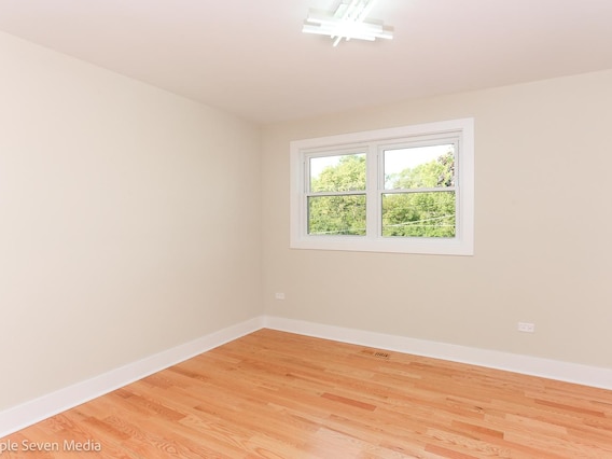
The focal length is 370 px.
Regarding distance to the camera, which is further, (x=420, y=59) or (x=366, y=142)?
(x=366, y=142)

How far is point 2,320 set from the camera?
7.50 ft

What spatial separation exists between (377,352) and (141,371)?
86.3 inches

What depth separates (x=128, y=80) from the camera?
3.02m

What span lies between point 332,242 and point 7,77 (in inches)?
121

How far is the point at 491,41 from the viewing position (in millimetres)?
2434

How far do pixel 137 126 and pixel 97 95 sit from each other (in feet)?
1.24

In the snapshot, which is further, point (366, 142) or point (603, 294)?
point (366, 142)

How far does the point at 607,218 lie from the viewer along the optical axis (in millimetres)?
2925

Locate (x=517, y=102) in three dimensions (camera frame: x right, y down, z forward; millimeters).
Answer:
(1841, -1100, 3197)

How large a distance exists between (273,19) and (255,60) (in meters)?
0.58

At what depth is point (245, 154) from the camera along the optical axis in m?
4.34

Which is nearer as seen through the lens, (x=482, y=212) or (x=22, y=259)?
(x=22, y=259)

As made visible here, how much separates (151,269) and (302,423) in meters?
1.83

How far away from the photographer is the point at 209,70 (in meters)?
2.90

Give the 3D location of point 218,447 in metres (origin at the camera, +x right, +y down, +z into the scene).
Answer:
(-0.51, 1.27, 2.14)

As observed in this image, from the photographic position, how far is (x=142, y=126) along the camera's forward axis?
3.15 metres

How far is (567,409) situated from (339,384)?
160 centimetres

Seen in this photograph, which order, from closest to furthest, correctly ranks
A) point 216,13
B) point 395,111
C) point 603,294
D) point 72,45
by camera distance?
point 216,13, point 72,45, point 603,294, point 395,111

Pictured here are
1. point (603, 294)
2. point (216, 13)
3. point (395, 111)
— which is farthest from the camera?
point (395, 111)

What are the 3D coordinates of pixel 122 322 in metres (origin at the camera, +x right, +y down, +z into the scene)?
(-1.50, 0.76, 3.00)

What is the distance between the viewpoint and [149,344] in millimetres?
3222

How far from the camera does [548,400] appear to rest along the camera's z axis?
8.85 feet
